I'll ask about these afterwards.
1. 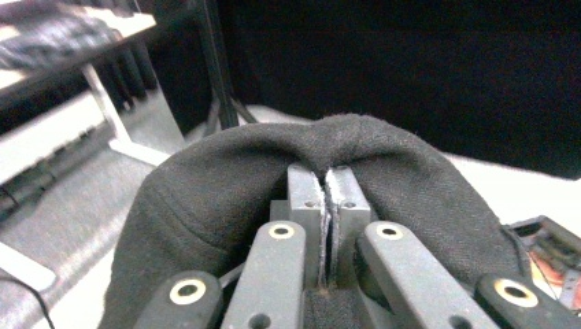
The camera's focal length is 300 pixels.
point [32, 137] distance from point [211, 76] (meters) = 0.85
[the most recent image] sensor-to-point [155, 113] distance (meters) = 2.10
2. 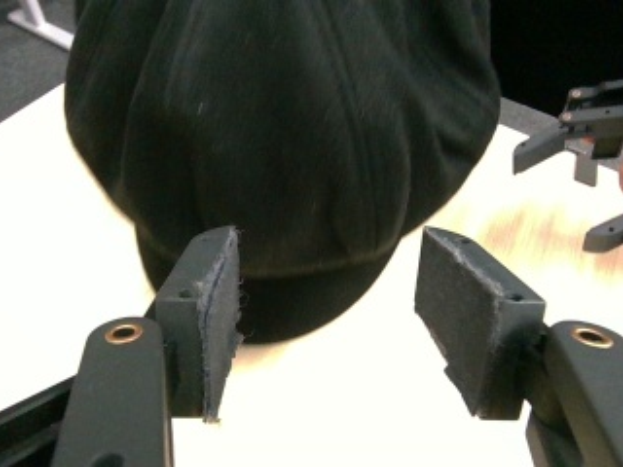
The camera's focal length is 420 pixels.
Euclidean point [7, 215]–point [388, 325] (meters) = 0.33
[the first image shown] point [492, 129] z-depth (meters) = 1.31
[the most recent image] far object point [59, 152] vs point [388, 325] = point [59, 152]
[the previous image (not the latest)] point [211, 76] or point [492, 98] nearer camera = point [492, 98]
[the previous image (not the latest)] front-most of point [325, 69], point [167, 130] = point [325, 69]
